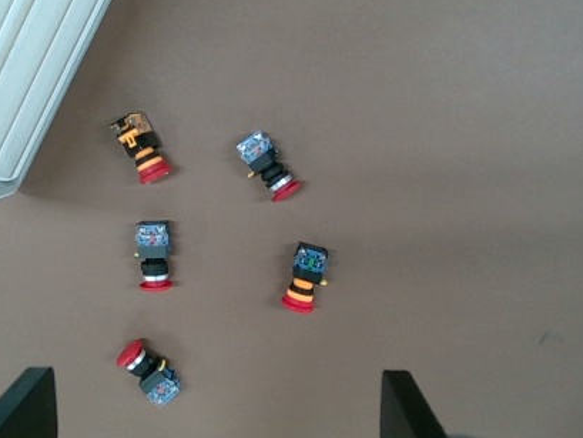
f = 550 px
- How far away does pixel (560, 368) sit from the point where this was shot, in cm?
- Its depth is about 70.1 centimeters.
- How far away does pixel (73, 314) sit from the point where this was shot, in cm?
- Its depth is about 65.0 centimeters.
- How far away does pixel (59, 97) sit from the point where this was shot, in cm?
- Its depth is about 59.3 centimeters.
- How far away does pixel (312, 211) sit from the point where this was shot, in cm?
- Its depth is about 64.4 centimeters.
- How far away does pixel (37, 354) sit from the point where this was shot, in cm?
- Its depth is about 65.7 centimeters.
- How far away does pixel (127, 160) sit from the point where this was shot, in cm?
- Its depth is about 61.9 centimeters.
